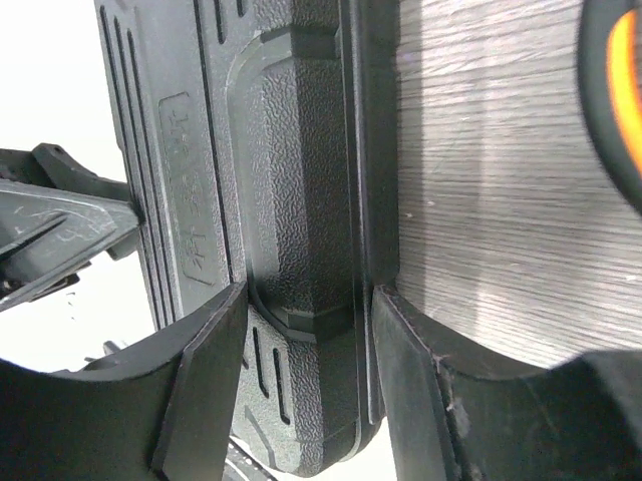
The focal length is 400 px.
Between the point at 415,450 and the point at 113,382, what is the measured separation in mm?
66

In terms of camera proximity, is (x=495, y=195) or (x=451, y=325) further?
(x=451, y=325)

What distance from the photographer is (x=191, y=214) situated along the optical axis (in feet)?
0.56

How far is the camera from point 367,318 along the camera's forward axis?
14.5 centimetres

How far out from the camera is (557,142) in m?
0.12

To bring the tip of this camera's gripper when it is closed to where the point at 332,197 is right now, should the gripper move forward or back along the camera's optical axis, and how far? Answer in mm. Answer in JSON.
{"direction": "back", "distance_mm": 24}

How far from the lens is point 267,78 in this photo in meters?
0.12

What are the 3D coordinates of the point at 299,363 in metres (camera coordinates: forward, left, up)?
(0.138, 0.006, -0.042)

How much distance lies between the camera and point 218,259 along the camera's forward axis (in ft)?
0.53

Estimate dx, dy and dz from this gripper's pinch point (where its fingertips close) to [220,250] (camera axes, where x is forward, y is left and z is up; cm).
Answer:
(1.0, 3.6, 1.6)

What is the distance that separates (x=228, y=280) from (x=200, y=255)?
0.92 inches

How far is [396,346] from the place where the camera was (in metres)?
0.10

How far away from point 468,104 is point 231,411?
0.13 m

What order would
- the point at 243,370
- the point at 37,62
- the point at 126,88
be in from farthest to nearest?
1. the point at 37,62
2. the point at 126,88
3. the point at 243,370

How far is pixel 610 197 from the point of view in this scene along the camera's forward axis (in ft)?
0.39

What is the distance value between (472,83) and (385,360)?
0.330ft

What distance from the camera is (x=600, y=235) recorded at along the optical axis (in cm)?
12.2

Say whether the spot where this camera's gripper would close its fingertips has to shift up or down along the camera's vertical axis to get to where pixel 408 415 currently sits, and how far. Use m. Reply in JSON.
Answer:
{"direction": "down", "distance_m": 0.022}

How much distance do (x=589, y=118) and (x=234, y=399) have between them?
0.13m

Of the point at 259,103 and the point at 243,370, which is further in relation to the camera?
the point at 243,370

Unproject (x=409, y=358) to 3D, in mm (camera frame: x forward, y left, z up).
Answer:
(90, -22, -26)

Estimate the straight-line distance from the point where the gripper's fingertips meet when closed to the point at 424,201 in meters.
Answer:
0.06

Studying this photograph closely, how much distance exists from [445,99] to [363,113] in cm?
4.2

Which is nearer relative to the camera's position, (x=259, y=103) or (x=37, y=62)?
(x=259, y=103)

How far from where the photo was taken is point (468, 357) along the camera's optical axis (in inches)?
3.05

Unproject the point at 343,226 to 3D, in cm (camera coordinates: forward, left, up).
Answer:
(13.0, -0.9, 0.6)

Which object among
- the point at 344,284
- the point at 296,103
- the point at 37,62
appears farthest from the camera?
the point at 37,62
